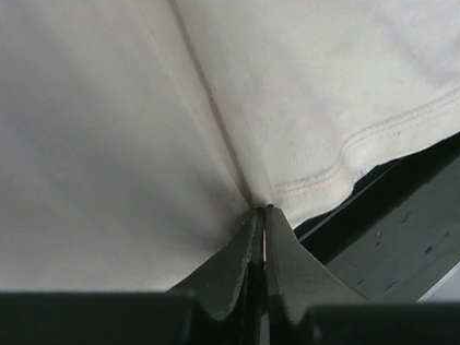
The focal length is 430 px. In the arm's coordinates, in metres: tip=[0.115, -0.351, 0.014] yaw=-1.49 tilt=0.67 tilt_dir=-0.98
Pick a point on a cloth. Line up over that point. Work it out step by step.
Cloth: pixel (138, 72)
Spot straight below the gripper: (254, 212)
Gap right in the image ≈ -0.033 m
Gap up in the image ≈ 0.060 m
Image right, in the arm's axes = (cos(yaw), sin(yaw)) = (cos(-1.49), sin(-1.49)) = (0.081, -0.997)
Image up, in the arm's axes = (-sin(yaw), cos(yaw)) = (0.997, 0.081)
Move = gap right * image right + gap up * image up = -0.033 * (0.081, -0.997) + 0.060 * (0.997, 0.081) = (0.057, 0.038) m
Goal = tip + move = (0.115, -0.351) + (0.057, 0.038) = (0.172, -0.313) m
Length of the move = sqrt(0.057^2 + 0.038^2) = 0.069 m
Already lined up (within 0.02 m)? 0.069 >= 0.02, so no
